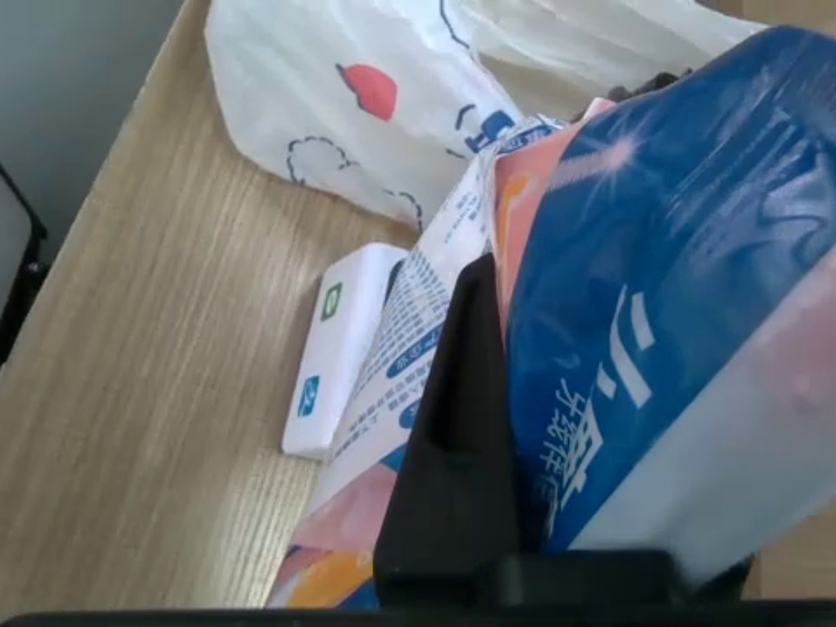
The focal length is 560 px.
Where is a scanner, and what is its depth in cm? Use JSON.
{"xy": [338, 345], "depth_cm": 22.7}
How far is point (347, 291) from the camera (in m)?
0.24
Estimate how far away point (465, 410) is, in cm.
8.2
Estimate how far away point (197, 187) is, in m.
0.26
